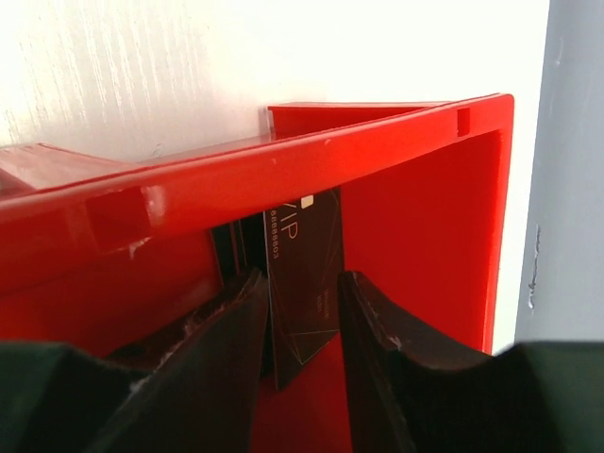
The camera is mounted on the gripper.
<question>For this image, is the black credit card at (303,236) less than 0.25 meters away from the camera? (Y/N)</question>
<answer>Y</answer>
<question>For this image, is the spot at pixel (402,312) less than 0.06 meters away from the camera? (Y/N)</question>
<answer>N</answer>
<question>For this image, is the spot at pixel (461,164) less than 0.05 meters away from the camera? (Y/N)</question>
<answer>N</answer>
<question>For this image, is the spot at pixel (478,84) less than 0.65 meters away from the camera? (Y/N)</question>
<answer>Y</answer>
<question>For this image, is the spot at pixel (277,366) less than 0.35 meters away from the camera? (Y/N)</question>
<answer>Y</answer>
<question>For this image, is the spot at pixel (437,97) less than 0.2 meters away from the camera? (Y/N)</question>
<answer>N</answer>
